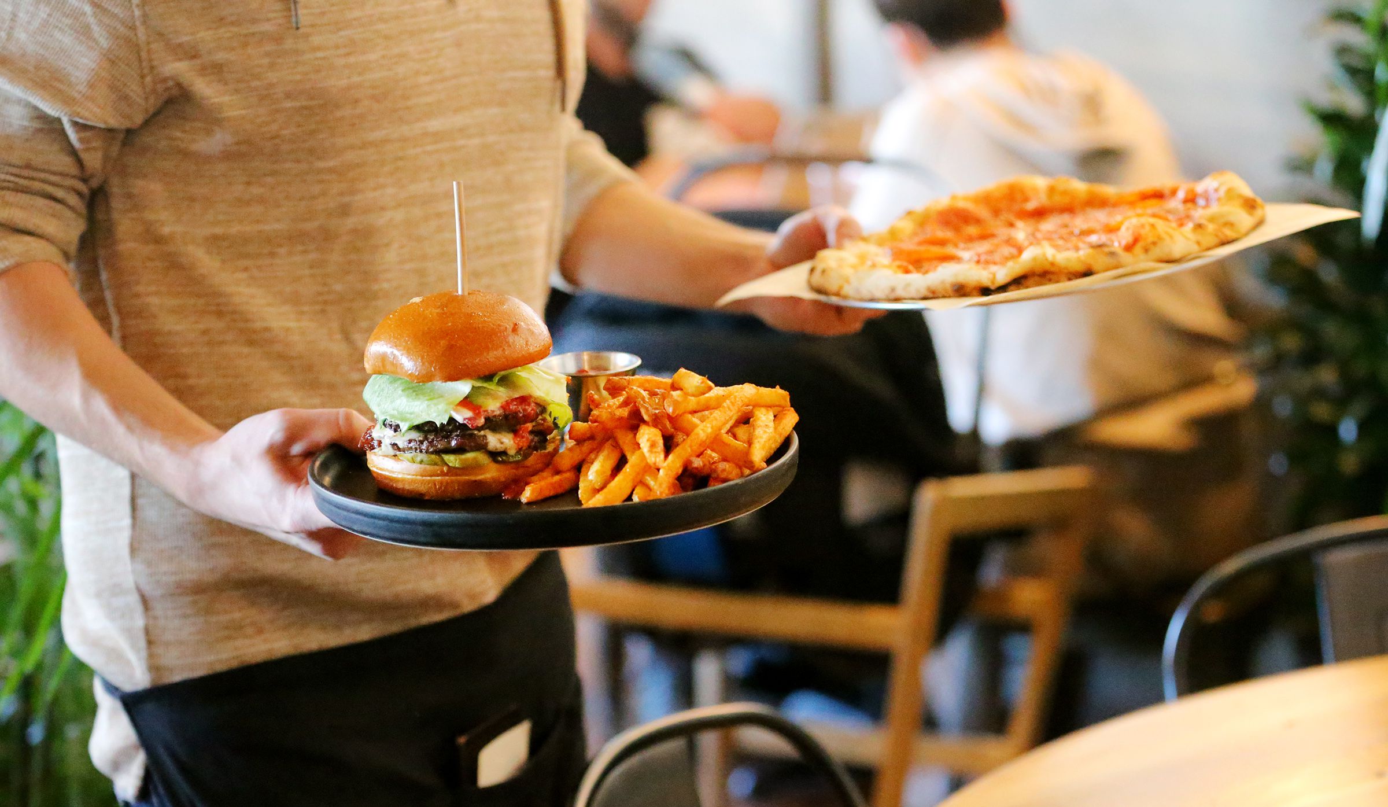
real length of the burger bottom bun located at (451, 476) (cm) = 10.0
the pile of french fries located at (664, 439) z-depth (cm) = 102.9
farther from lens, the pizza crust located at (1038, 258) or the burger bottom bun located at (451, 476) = pizza crust
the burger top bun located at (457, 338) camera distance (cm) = 101.8
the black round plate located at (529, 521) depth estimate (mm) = 963
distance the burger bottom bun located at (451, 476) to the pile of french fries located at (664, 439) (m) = 0.124
